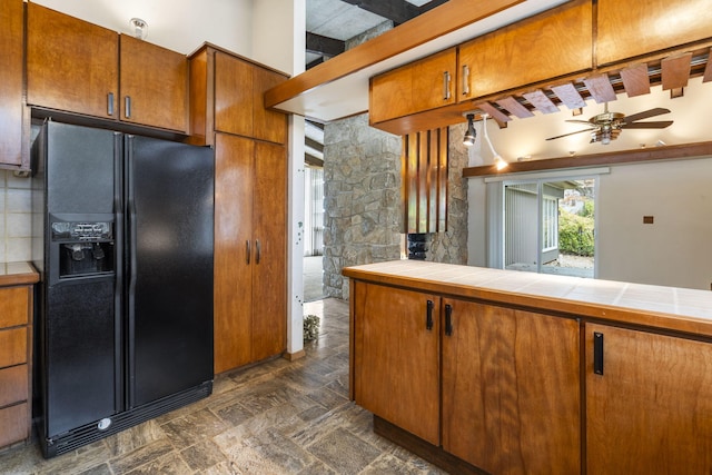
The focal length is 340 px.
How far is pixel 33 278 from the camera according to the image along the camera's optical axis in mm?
1849

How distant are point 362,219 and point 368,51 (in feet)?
11.3

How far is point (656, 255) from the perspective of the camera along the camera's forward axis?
4.83m

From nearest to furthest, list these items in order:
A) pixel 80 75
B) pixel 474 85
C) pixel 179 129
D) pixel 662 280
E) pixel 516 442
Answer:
1. pixel 516 442
2. pixel 474 85
3. pixel 80 75
4. pixel 179 129
5. pixel 662 280

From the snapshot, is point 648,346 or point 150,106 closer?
point 648,346

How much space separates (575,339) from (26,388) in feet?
9.07

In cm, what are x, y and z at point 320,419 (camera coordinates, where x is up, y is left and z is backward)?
(-119, 23, -219)

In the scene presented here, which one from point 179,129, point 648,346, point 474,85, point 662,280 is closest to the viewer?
point 648,346

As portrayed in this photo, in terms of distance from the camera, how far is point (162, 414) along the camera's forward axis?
7.27 feet

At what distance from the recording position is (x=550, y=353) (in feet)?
4.38

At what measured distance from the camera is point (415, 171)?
15.4 feet

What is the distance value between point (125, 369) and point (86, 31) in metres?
2.16

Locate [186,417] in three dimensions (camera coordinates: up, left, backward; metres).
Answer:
(-1.18, 1.11, -2.19)

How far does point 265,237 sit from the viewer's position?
9.49 ft

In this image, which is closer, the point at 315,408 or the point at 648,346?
the point at 648,346

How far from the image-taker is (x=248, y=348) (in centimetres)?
279

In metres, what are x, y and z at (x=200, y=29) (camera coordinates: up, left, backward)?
(1.90, 1.42, -3.06)

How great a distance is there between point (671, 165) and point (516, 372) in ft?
17.0

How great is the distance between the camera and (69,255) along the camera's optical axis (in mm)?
1888

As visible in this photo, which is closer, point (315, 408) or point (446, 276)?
point (446, 276)

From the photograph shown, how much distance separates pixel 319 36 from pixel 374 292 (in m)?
5.08

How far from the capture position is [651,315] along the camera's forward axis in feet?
3.62

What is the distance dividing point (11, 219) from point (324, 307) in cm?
367
